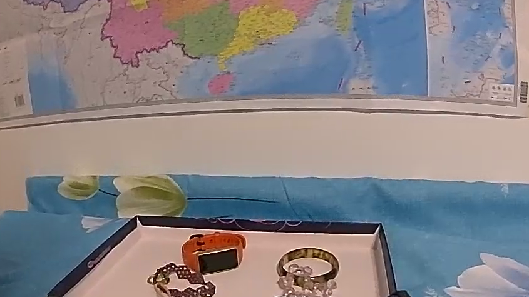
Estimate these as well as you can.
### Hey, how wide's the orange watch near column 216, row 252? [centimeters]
I'd say 6.4 cm.

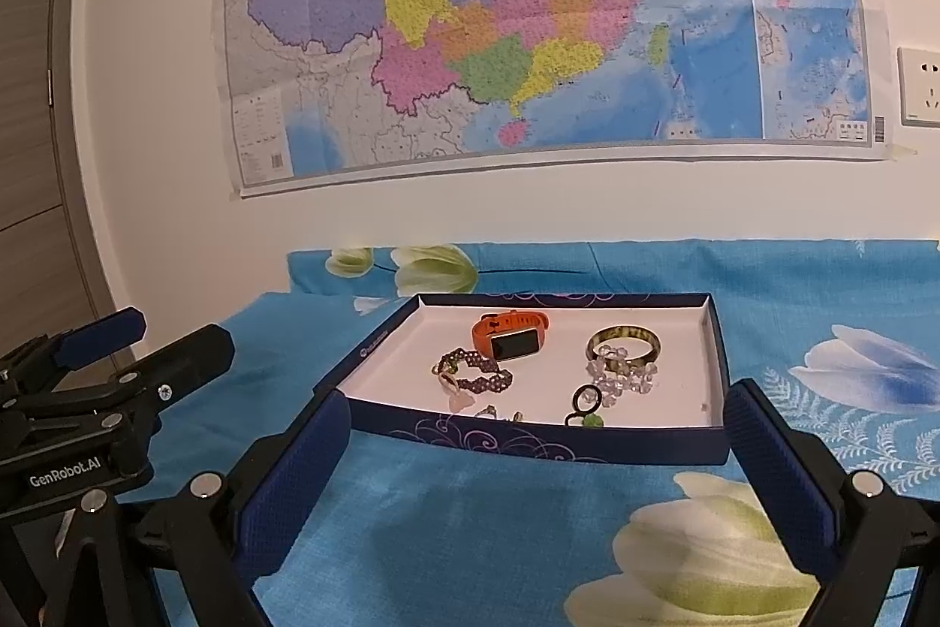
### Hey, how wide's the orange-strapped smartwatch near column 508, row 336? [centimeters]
I'd say 6.4 cm.

